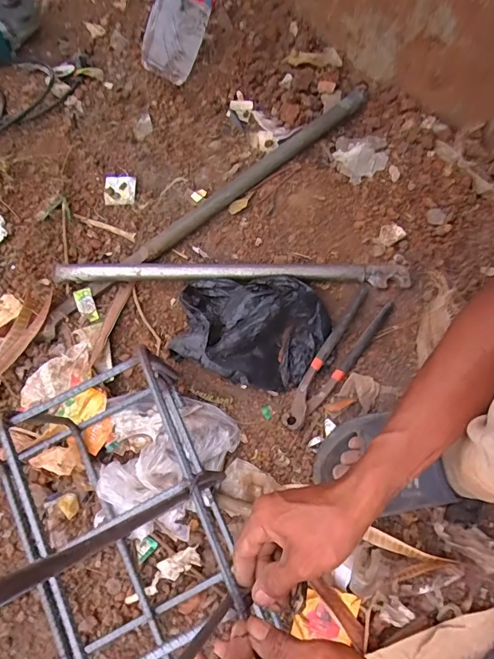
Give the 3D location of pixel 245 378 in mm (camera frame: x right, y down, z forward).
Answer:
(-2, 65, 566)

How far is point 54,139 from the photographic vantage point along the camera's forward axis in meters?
0.740

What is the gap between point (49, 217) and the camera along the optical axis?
66.6 cm

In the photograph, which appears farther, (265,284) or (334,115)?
(334,115)

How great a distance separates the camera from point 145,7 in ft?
2.641

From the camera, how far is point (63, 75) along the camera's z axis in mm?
773

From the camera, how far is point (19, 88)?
773 mm

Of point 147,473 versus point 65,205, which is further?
point 65,205

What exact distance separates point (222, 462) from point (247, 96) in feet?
2.030

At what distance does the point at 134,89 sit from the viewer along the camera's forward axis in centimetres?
77.3

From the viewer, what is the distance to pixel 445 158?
0.647 m

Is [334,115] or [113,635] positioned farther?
[334,115]

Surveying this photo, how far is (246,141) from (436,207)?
0.321 m

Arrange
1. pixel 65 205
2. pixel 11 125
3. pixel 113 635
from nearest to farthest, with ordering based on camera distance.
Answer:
1. pixel 113 635
2. pixel 65 205
3. pixel 11 125

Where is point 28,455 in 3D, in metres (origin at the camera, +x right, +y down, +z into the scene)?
(-0.284, 0.164, 0.556)

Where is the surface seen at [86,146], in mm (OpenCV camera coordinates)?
(-279, -318, 744)

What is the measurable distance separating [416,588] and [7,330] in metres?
0.620

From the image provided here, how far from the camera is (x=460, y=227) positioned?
0.635 metres

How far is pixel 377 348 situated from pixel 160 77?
23.67 inches

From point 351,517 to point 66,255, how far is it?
0.551 metres

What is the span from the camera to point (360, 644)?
1.574ft

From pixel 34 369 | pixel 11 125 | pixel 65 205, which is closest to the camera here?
pixel 34 369

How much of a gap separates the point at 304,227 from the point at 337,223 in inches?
1.94
